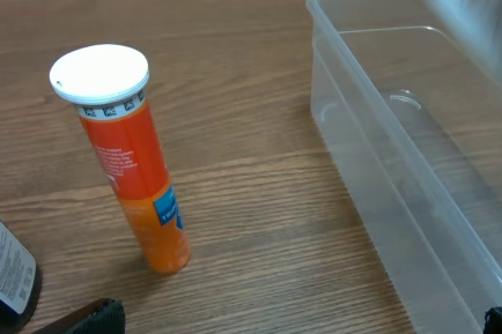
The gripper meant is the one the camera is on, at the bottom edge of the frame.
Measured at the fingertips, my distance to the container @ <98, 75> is 11.0 centimetres.
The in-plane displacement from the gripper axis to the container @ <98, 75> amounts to 7.2 centimetres left and 5.0 centimetres up.
